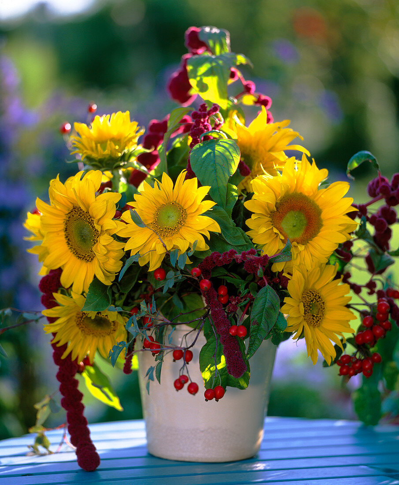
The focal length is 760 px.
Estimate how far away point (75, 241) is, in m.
0.91
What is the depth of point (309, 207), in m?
0.90
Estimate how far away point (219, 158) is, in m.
0.87
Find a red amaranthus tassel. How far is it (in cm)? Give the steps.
Position in the image: (69, 386)
Edge pixels: (46, 275), (88, 470)
Span in pixels = √((88 - 46)² + (470 - 275)²) = 199 px
True span ≈ 25.3 cm
Distance = focal length · true span / span in pixels = 760 · 25.3 / 199 = 96.6 cm
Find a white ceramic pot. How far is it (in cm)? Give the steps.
Position in the image: (201, 417)
Edge pixels: (143, 413), (266, 406)
Span in pixels = √((266 - 143)² + (413 - 406)²) = 123 px
True span ≈ 15.6 cm
Distance = focal length · true span / span in pixels = 760 · 15.6 / 123 = 96.4 cm
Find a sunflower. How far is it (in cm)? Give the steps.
Position in the image: (80, 231)
Edge pixels: (74, 176), (87, 290)
Span in pixels = √((87 - 74)² + (290 - 176)²) = 115 px
True span ≈ 13.6 cm
Distance = focal length · true span / span in pixels = 760 · 13.6 / 115 = 89.9 cm
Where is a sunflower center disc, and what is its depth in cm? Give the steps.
Position in the image: (80, 233)
Edge pixels: (74, 205), (86, 262)
Span in pixels = √((86 - 74)² + (262 - 205)²) = 58 px
True span ≈ 6.8 cm
Distance = focal length · true span / span in pixels = 760 · 6.8 / 58 = 89.1 cm
